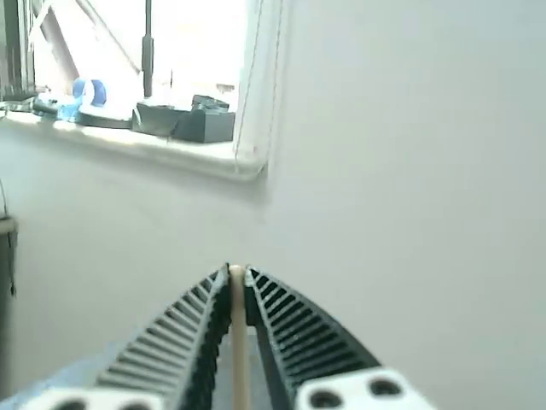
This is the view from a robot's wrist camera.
So how far away from us is the spot at pixel column 502, row 158 in this picture? 46.2cm
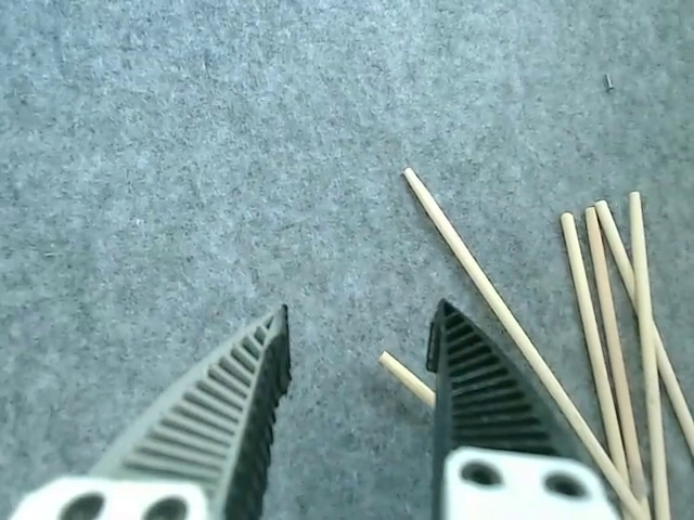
So how far away from us is the spot at pixel column 267, row 183 in this picture? 21.0cm
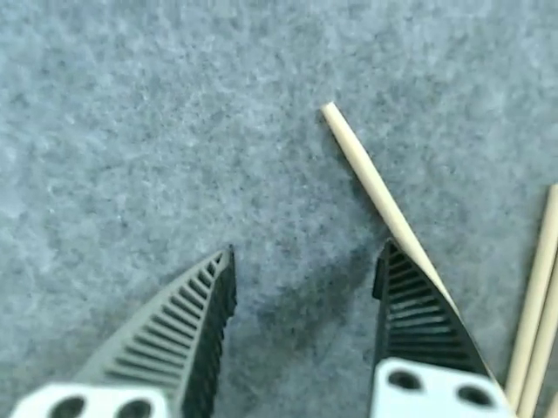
So how far away from us is the spot at pixel column 281, row 70 in this picture? 11.8cm
